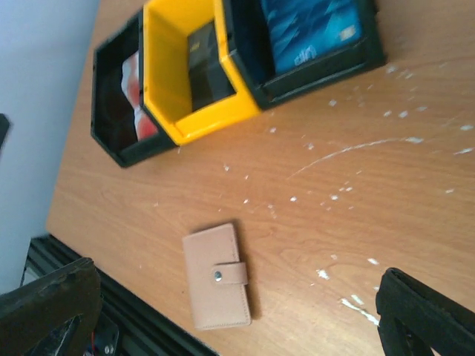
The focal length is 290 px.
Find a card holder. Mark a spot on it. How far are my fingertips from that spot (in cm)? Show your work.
Where the fingertips would meet: at (241, 275), depth ≈ 9.6 cm
Card holder: at (217, 274), depth ≈ 31.5 cm
Forward = object depth − fingertip depth = 31.5 − 9.6 = 21.9 cm
Right of the fingertips ≈ -2.3 cm
Down from the fingertips ≈ 7.3 cm
Distance = √(forward² + right² + down²) = √(21.9² + (-2.3)² + 7.3²) = 23.2 cm
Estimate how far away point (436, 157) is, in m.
0.226
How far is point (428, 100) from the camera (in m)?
0.235
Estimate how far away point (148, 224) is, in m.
0.424
